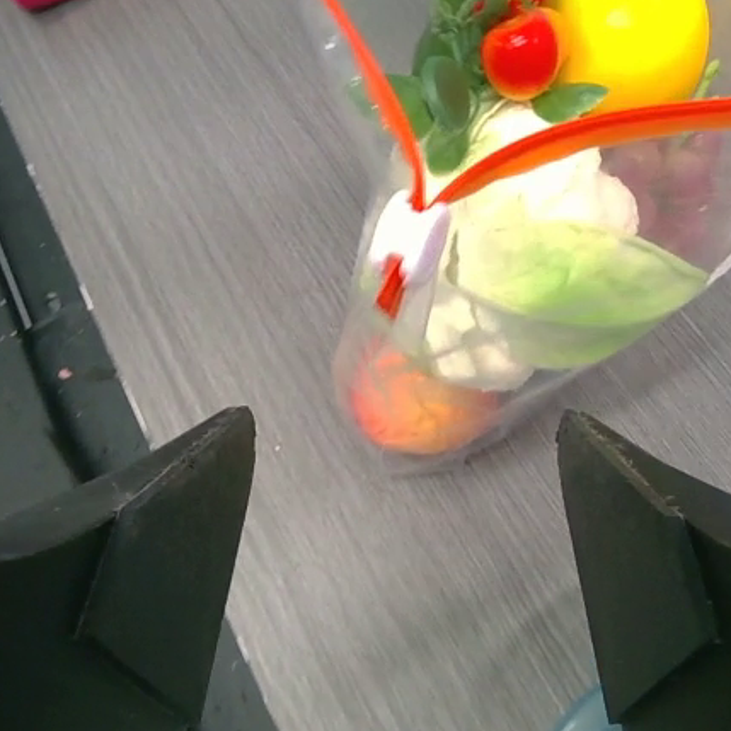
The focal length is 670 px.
so is the yellow lemon near x=629, y=0 left of the tool tip or what -> nope
how far ahead of the gripper tips is the yellow lemon near x=629, y=0 along its axis
I need it in metres. -> 0.15 meters
